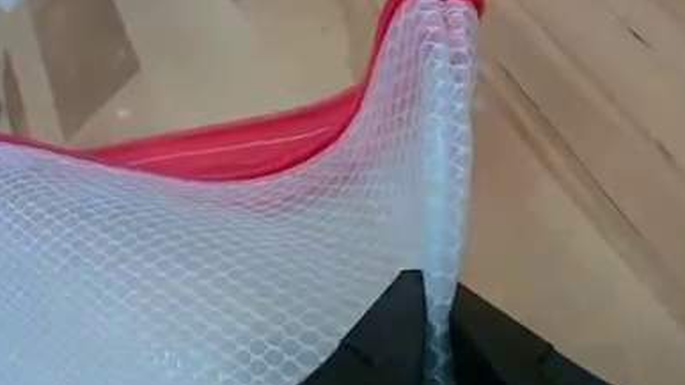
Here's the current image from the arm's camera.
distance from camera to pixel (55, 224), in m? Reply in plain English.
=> Pixel (55, 224) appears at a camera distance of 0.176 meters.
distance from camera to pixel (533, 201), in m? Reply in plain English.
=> Pixel (533, 201) appears at a camera distance of 0.133 meters.
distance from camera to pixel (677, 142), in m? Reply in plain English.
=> Pixel (677, 142) appears at a camera distance of 0.122 meters.
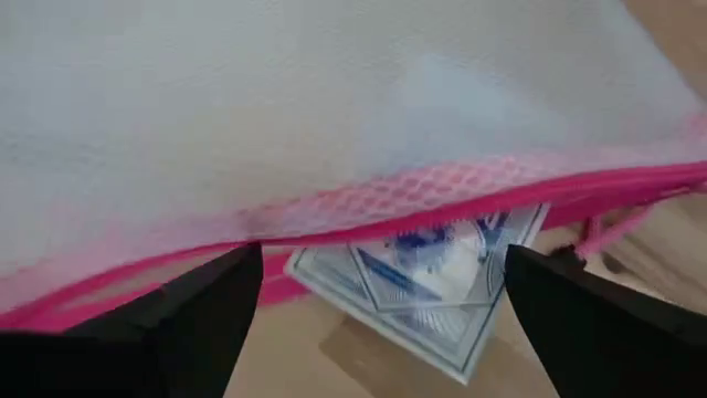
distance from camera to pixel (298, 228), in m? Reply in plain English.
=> Pixel (298, 228) appears at a camera distance of 0.136 meters.
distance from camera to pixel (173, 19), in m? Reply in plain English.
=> Pixel (173, 19) appears at a camera distance of 0.150 meters.
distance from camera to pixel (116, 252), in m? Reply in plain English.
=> Pixel (116, 252) appears at a camera distance of 0.135 meters.
